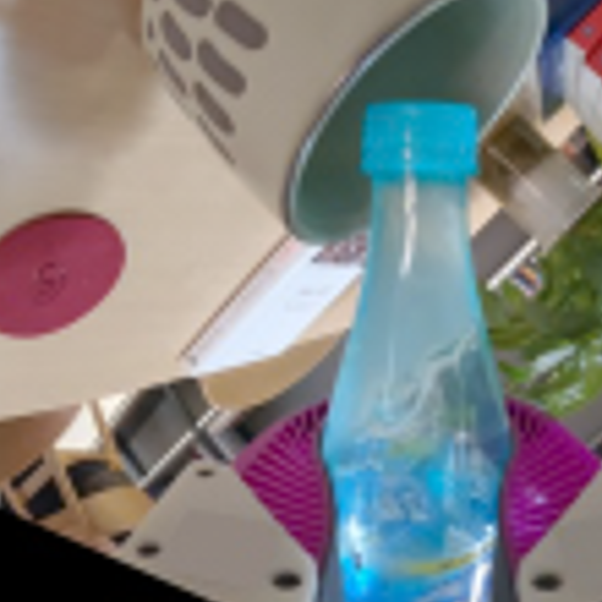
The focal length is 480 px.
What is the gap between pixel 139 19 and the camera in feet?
0.431

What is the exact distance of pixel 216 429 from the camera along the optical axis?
2.361 meters

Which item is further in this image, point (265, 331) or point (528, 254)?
point (528, 254)

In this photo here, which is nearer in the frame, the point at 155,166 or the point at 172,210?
the point at 155,166

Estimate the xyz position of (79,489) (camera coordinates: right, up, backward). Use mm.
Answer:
(-799, -680, -1414)

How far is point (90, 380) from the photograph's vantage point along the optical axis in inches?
13.00

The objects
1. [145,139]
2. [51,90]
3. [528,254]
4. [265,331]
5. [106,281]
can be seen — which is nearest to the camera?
[51,90]

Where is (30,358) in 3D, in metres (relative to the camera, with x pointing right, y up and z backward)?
(-0.167, -0.043, -0.253)

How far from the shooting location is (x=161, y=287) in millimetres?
293

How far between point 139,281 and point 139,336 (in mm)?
69

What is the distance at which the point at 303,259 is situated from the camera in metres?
0.356

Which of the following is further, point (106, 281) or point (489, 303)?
point (489, 303)

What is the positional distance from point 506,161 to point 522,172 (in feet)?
0.074

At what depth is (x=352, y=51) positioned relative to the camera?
77 millimetres

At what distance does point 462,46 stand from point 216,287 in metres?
0.248

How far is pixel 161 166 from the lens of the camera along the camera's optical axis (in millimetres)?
204

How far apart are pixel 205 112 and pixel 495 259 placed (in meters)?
1.859

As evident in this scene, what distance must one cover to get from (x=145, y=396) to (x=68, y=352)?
8.323 feet

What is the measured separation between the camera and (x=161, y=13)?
107 millimetres

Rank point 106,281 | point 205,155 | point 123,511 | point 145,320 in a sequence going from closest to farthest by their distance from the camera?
point 205,155 → point 106,281 → point 145,320 → point 123,511

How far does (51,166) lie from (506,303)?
475mm

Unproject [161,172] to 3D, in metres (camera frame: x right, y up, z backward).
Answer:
(-0.066, 0.055, -0.207)

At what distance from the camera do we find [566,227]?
45.2 cm
